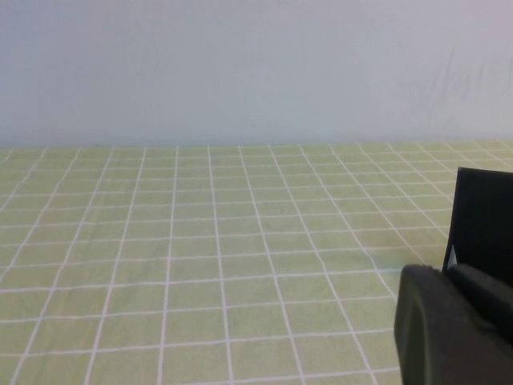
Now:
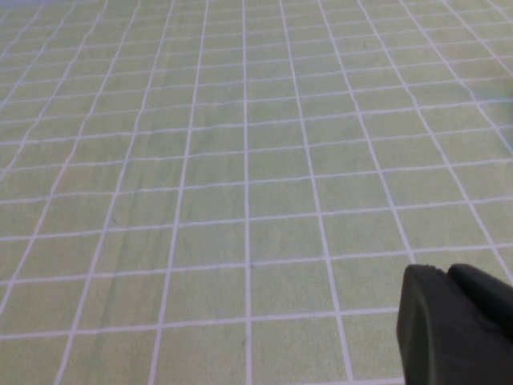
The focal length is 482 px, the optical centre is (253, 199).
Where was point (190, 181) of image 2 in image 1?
[104, 343]
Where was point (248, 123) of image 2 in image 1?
[170, 282]
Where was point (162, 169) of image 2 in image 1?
[77, 329]
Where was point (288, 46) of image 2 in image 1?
[213, 206]
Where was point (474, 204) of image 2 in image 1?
[376, 374]
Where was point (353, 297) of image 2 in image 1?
out of view
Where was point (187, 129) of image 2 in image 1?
[108, 286]
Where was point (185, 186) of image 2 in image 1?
[98, 349]
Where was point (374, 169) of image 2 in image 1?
[286, 334]
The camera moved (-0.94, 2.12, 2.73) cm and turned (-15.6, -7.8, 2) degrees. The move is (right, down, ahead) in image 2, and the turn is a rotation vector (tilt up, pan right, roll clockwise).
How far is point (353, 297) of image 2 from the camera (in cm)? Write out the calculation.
Same point in image 1: out of view, so can't triangulate
Depth by eye ≈ 28.1 cm
